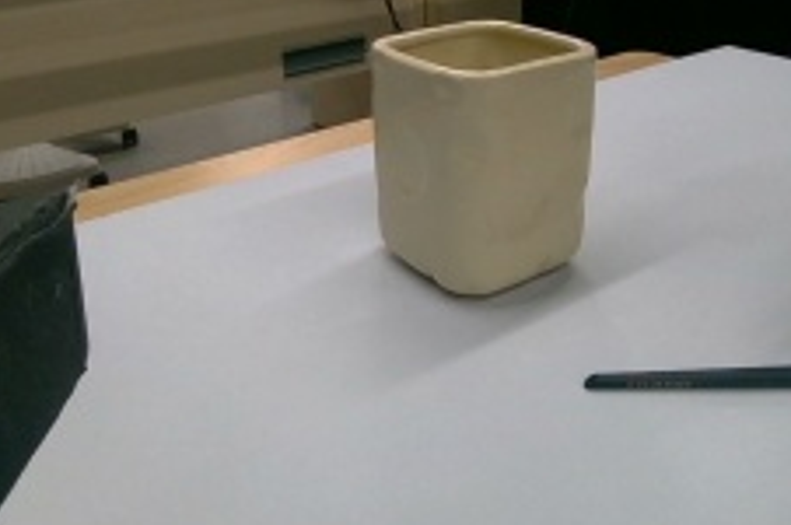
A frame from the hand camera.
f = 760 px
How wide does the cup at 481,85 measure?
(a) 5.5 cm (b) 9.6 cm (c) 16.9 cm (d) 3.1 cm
(b) 9.6 cm
